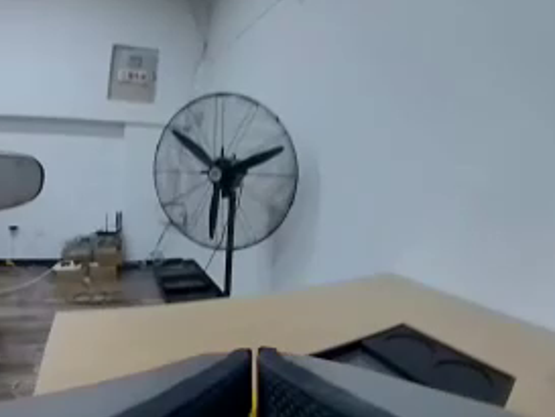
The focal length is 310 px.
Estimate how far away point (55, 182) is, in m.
2.519
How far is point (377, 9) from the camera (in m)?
1.021
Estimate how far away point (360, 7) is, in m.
1.092
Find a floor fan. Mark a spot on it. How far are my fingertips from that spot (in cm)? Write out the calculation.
Where the fingertips would meet: pixel (240, 342), depth ≈ 10.7 cm
Floor fan: pixel (226, 159), depth ≈ 145.9 cm
Forward = object depth − fingertip depth = 145.9 − 10.7 = 135.2 cm
Right of the fingertips ≈ -14.9 cm
Down from the fingertips ≈ -23.9 cm
Straight-line distance = √(forward² + right² + down²) = √(135.2² + (-14.9)² + (-23.9)²) = 138.1 cm
